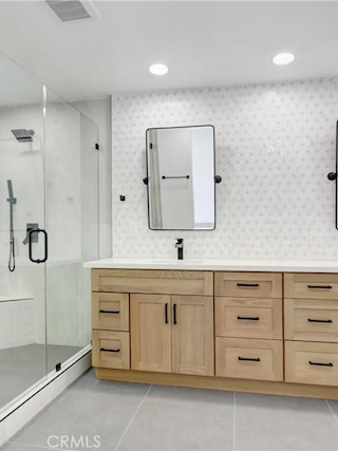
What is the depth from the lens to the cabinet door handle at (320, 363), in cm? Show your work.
Opposite edges: (308, 362), (333, 365)
Actual size across the line of sight: about 17.2 cm
Apparent size = sqrt((333 - 308)^2 + (365 - 362)^2) = 25 px
Focal length: about 330 px
Depth = focal length * actual size / apparent size = 330 * 17.2 / 25 = 227.0 cm
